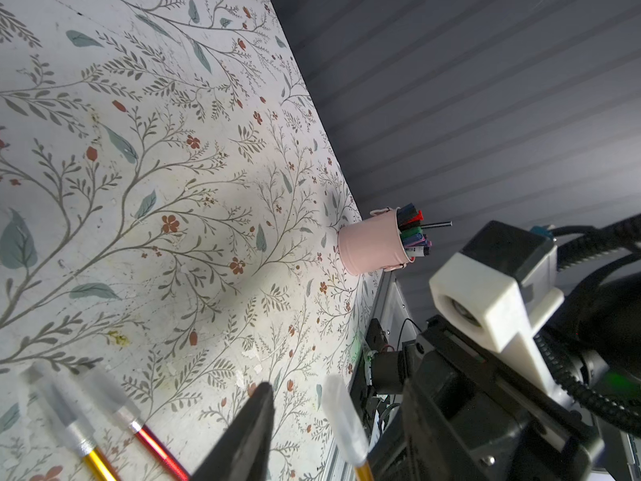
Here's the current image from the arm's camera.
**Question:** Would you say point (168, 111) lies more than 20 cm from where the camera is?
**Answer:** Yes

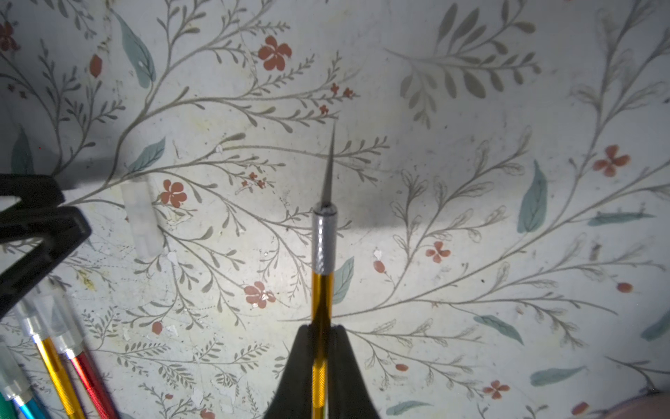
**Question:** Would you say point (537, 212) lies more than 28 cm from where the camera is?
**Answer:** No

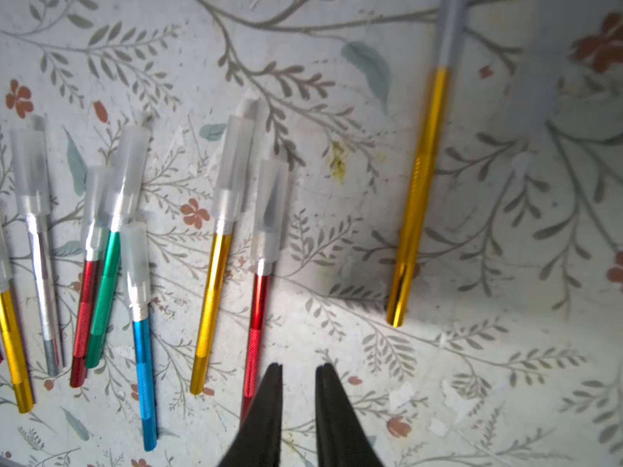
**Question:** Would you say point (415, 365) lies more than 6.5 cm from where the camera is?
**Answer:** Yes

